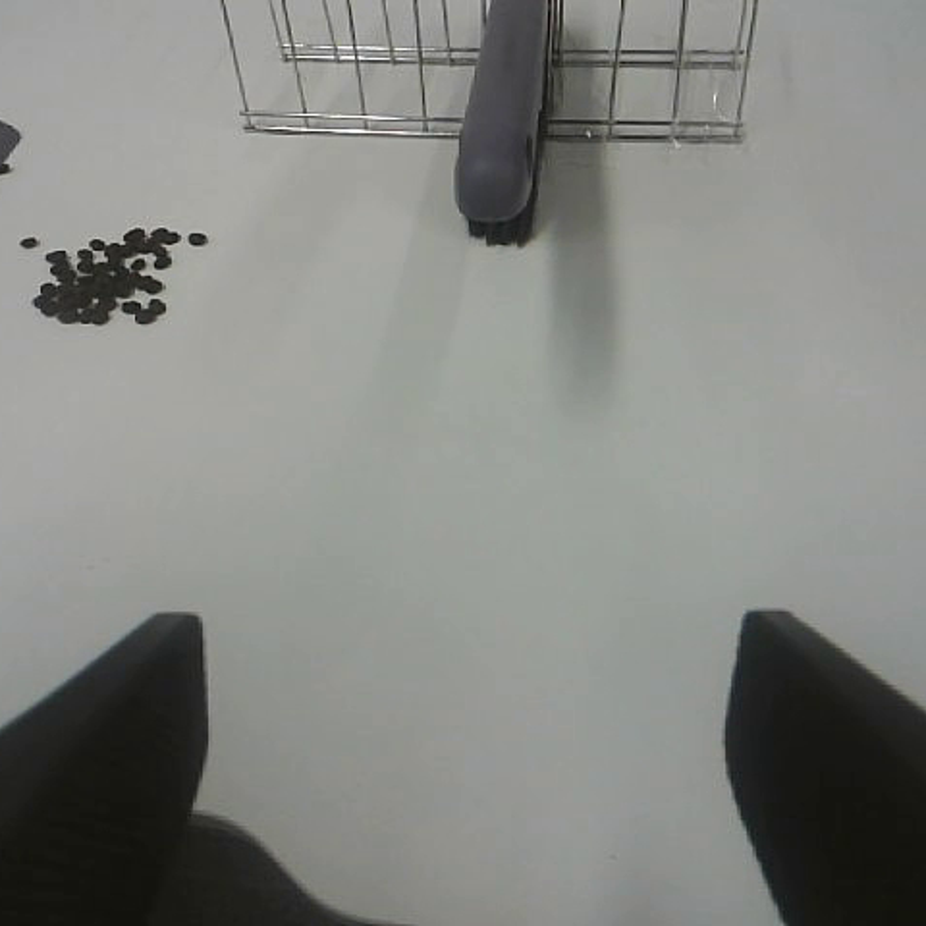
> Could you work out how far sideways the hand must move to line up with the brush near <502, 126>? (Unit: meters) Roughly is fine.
Around 0.02 m right.
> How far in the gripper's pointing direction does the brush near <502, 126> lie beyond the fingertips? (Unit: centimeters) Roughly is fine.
The brush near <502, 126> is 27 cm ahead.
